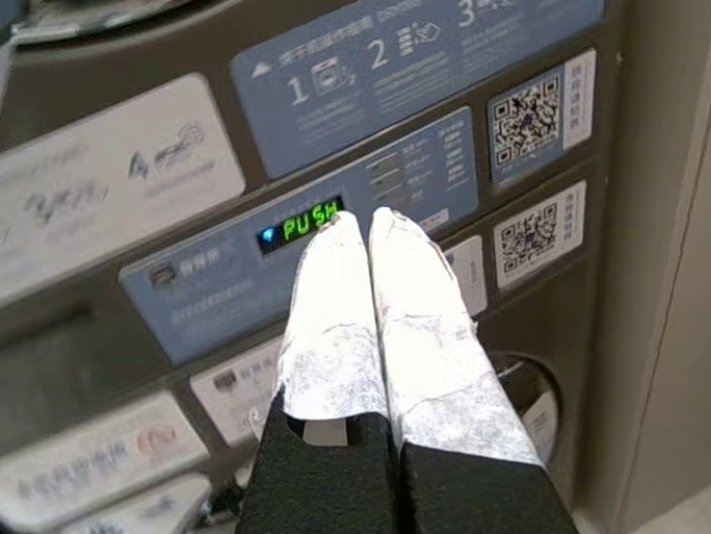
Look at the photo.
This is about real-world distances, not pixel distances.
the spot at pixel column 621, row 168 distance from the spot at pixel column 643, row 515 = 0.910 meters
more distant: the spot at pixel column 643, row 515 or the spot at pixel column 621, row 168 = the spot at pixel column 643, row 515
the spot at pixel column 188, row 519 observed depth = 0.679 meters
